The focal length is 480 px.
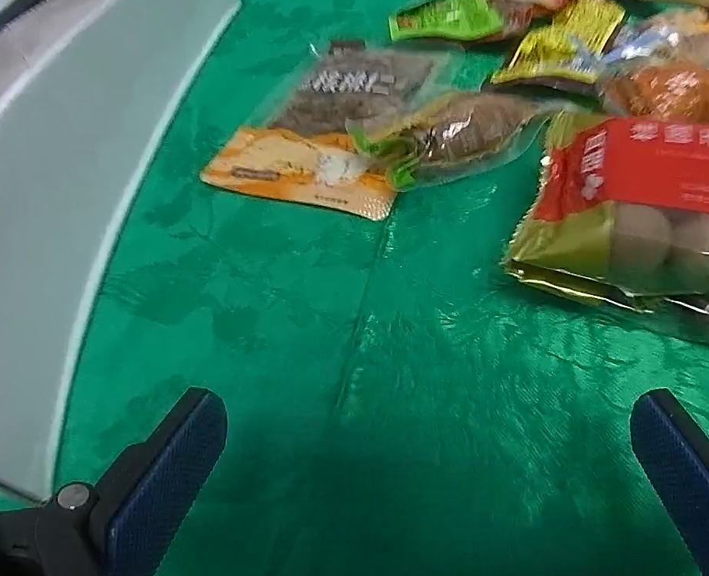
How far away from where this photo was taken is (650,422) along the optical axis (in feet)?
0.311

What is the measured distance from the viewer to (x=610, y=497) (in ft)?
0.382

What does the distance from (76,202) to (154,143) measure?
3.58 inches

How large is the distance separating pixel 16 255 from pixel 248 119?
155 mm

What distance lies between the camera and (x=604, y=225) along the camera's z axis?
0.400 feet

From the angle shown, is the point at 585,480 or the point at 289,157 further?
the point at 289,157

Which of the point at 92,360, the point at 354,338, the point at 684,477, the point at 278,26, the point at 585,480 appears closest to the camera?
the point at 684,477

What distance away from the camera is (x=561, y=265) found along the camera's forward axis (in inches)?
5.30

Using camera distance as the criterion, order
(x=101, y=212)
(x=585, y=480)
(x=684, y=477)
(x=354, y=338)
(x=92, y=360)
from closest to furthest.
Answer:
(x=684, y=477) → (x=585, y=480) → (x=354, y=338) → (x=92, y=360) → (x=101, y=212)

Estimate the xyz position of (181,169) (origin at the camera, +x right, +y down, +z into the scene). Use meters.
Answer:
(-0.104, -0.068, 0.266)

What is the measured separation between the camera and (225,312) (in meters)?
0.193

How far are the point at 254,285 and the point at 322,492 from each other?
0.091 metres

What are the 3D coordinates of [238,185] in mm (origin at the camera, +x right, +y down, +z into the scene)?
(-60, -51, 237)

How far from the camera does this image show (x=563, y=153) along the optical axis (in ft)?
0.490

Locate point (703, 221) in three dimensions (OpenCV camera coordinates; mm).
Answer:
(97, -17, 107)

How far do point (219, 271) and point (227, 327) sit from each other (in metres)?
0.031

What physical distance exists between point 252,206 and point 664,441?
0.653 ft

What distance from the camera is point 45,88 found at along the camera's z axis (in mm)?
182

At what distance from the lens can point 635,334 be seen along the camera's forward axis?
0.143 meters

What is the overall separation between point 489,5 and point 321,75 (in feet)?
0.459

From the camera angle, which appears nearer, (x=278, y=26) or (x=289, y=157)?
(x=289, y=157)

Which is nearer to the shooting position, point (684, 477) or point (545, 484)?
point (684, 477)

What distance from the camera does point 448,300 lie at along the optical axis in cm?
17.1
